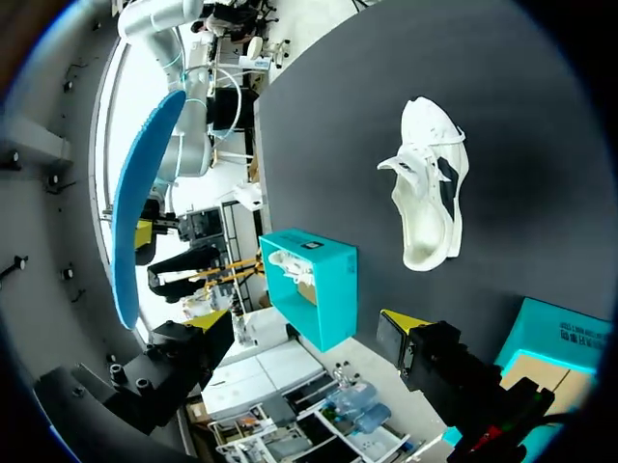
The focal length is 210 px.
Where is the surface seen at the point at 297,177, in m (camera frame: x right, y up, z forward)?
(-0.032, 0.204, 0.694)

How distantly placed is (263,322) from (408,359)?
3.06 m

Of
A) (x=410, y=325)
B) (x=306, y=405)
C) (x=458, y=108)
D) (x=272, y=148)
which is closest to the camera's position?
(x=410, y=325)

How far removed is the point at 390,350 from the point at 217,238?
279.9 cm

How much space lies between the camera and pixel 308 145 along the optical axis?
60.2cm

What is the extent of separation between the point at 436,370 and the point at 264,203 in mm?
1032

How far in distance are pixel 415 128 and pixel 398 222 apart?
20.4 centimetres

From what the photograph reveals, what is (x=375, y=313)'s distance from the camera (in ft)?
1.68

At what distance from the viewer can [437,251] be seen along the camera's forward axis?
26.0cm

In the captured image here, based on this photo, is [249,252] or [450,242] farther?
[249,252]

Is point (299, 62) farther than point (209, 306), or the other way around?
point (209, 306)

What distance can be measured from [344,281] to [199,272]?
2.43 metres

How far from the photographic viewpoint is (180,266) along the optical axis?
1942mm

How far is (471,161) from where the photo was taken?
236 millimetres

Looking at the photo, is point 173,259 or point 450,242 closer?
point 450,242

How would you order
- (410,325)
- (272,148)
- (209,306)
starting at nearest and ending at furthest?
(410,325)
(272,148)
(209,306)

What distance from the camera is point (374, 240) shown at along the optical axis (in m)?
0.47

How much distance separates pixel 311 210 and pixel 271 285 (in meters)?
0.36

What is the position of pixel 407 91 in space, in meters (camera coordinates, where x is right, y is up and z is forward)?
(0.197, 0.284, 0.287)

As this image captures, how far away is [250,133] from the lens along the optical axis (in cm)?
283.1

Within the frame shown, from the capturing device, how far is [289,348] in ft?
10.04

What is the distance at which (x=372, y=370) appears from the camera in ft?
5.68

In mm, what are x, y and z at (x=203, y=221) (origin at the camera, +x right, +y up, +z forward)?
(-1357, 196, 2428)
